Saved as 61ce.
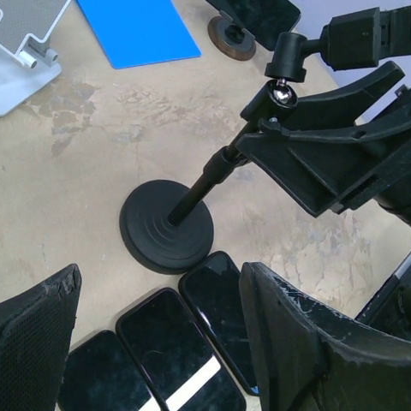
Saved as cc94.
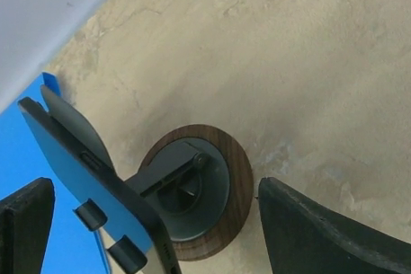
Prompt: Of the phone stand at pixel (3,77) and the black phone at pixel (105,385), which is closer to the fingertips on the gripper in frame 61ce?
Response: the black phone

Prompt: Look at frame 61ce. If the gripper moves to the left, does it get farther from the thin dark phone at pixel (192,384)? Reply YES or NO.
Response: YES

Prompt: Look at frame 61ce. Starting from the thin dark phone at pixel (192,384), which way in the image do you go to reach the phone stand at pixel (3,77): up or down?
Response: up

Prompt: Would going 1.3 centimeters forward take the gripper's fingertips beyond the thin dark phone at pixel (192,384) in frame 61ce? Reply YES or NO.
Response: NO

